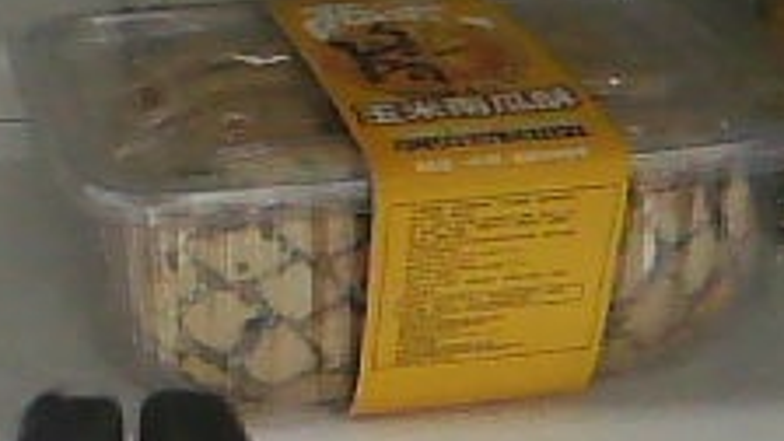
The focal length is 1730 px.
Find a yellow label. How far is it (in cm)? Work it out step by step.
Location: (495, 162)
Edges: (376, 204), (626, 151)
Size in pixels = √((626 - 376)² + (204 - 151)²) = 256 px
Real size ≈ 7.2 cm
Depth = focal length × real size / size in pixels = 1730 × 7.2 / 256 = 48.7 cm
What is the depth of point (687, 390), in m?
0.535
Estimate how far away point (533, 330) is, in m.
0.507
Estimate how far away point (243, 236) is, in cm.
48.6
